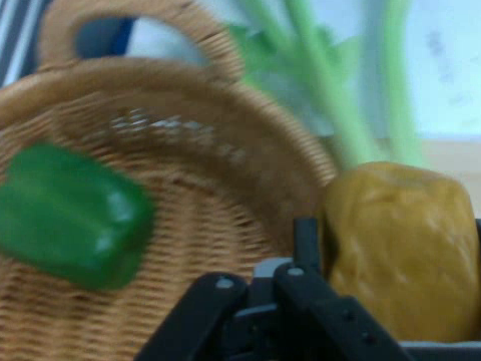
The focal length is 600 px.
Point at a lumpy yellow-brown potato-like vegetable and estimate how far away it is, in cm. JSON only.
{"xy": [405, 248], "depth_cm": 15.7}
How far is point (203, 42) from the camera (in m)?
0.289
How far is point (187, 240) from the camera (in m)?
0.343
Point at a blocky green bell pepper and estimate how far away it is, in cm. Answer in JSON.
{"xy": [66, 213], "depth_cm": 29.3}
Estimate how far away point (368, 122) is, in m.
0.366
